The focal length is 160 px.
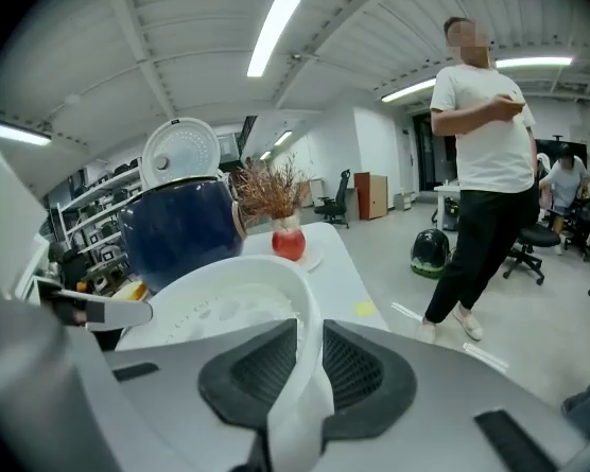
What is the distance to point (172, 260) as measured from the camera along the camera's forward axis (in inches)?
9.68

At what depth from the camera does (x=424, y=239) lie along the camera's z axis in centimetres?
111.0

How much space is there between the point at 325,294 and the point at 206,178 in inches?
12.92

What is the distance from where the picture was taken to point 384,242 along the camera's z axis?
1.991 metres

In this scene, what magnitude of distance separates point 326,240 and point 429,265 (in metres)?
1.230

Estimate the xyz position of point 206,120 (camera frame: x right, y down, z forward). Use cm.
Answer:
(-171.6, -218.9, 250.8)

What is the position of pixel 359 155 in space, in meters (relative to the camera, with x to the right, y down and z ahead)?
(1.264, -1.647, 2.891)

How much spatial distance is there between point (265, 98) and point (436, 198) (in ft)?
15.993

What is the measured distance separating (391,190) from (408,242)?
6.941 feet

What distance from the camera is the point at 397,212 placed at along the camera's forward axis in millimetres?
3242

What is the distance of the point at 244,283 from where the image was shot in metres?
0.211

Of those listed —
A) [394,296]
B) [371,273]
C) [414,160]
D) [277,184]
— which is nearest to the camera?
[277,184]

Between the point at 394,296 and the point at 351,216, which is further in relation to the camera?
the point at 351,216

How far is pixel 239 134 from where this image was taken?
264.26 inches

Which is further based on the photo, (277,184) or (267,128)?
(267,128)

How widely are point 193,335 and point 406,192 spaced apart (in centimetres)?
488.8

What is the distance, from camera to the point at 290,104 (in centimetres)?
296.9

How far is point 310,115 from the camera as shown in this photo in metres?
3.684

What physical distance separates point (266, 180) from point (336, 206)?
8.787 ft

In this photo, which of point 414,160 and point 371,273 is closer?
point 371,273

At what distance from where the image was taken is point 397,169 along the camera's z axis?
335.7cm

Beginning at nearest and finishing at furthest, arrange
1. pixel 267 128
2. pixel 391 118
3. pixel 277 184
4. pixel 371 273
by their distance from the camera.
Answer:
pixel 277 184 → pixel 371 273 → pixel 391 118 → pixel 267 128

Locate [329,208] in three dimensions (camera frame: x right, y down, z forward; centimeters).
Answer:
(64.3, -52.5, 293.9)
